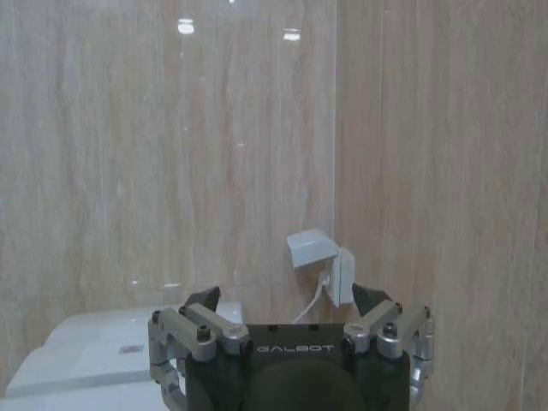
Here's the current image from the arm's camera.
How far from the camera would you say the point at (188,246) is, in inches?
Estimated at 30.0 in.
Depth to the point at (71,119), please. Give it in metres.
The camera is 0.699 m from the point at (71,119).
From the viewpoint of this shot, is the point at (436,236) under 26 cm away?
No.
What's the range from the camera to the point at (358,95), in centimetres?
Maybe 64.3 cm.
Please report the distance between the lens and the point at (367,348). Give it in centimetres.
I'd say 13.6 cm.
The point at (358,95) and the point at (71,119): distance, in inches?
Somewhere around 27.9 in.
